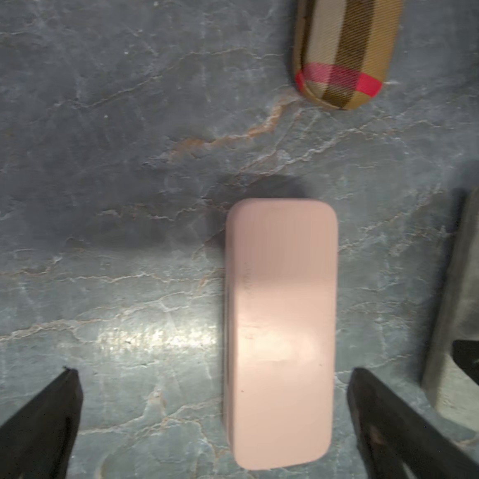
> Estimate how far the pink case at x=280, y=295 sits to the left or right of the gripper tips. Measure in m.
0.044 right
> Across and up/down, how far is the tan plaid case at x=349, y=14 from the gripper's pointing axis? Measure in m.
0.081 right, 0.118 up
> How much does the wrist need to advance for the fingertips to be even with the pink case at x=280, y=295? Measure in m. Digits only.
0.071
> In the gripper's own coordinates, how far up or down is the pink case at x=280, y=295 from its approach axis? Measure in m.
0.023 down
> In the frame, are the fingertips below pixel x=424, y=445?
no
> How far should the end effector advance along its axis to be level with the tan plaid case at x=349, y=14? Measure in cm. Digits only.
13.0
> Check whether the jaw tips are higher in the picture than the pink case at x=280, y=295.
no
